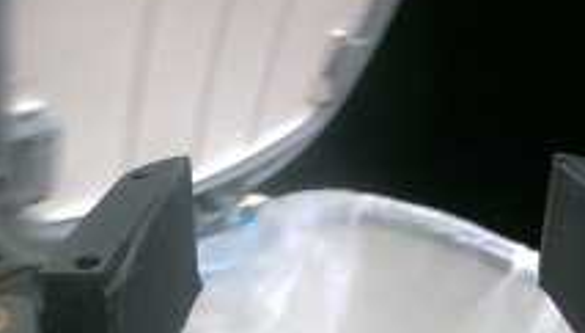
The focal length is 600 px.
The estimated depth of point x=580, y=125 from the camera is 112.1 centimetres.
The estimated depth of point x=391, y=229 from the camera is 28.9 centimetres.
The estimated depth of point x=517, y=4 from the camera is 115.5 centimetres.
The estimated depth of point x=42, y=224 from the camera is 19.0 centimetres.
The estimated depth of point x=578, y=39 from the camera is 109.0 centimetres.
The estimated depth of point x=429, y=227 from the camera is 28.4 centimetres.
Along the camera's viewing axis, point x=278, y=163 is 28.5 centimetres out.
